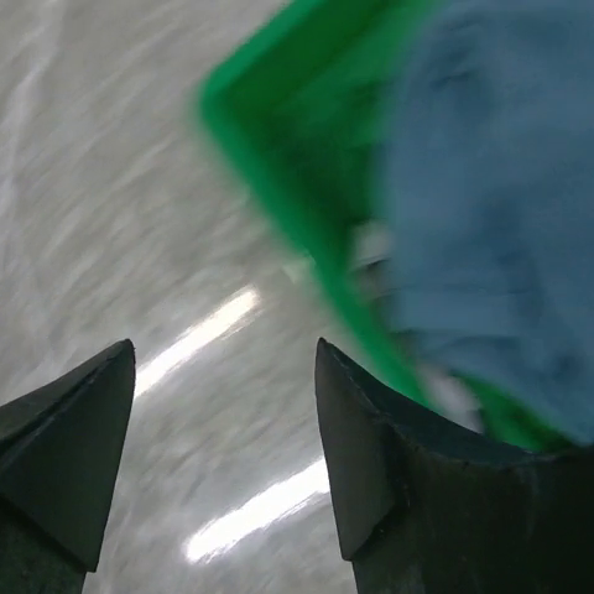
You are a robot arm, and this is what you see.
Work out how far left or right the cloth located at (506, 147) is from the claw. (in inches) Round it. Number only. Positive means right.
+4
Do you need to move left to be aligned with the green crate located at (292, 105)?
no
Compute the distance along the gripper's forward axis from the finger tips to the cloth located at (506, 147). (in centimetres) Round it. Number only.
9
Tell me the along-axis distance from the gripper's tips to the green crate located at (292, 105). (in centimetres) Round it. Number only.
17
